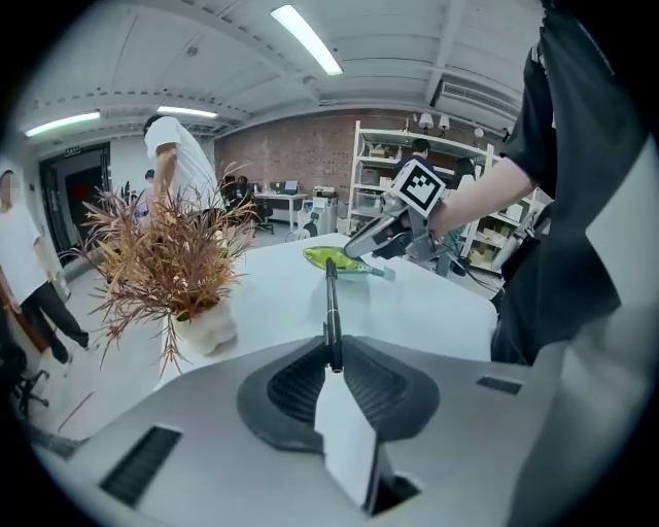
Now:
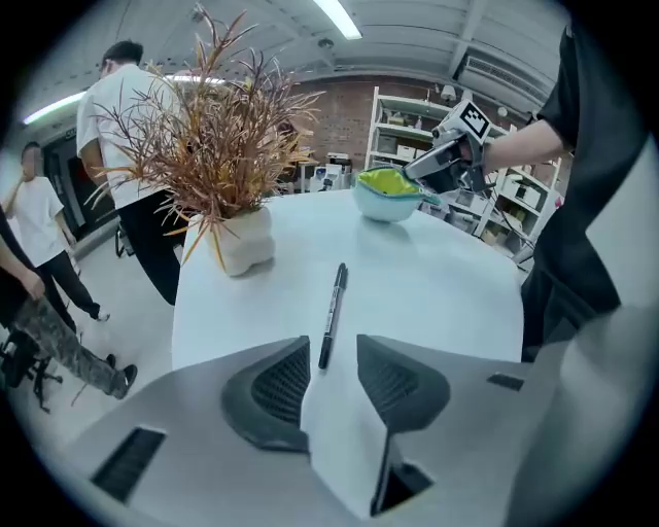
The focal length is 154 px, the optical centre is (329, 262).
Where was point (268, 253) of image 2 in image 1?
[231, 334]
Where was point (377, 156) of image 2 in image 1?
[360, 189]
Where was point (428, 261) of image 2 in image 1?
[386, 329]
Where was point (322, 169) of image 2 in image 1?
[309, 202]
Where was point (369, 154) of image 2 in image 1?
[353, 187]
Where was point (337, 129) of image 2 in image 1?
[322, 162]
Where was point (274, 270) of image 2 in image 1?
[238, 345]
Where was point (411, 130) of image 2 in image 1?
[391, 161]
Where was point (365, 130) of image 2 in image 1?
[348, 163]
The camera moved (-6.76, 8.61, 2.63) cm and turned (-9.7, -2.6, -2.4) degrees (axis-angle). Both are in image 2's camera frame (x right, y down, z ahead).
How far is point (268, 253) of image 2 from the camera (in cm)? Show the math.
Match in image 1: (231, 334)
Lens distortion: too large to triangulate
Depth ≈ 21.4 cm
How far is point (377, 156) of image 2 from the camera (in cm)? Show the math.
Match in image 1: (360, 189)
Lens distortion: too large to triangulate
Depth ≈ 201.8 cm
